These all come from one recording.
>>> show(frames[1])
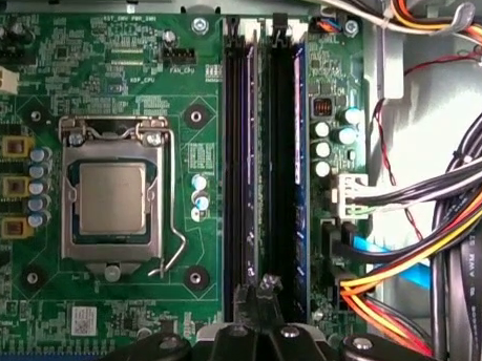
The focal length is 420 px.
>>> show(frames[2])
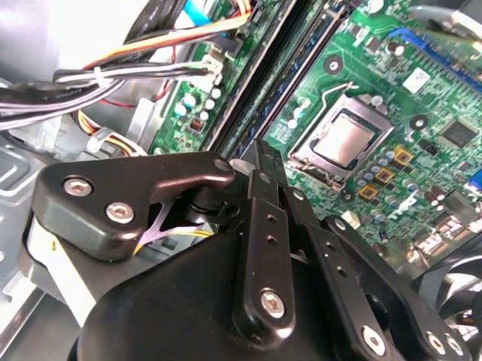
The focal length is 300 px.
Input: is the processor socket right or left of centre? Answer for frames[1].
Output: left
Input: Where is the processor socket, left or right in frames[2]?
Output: right
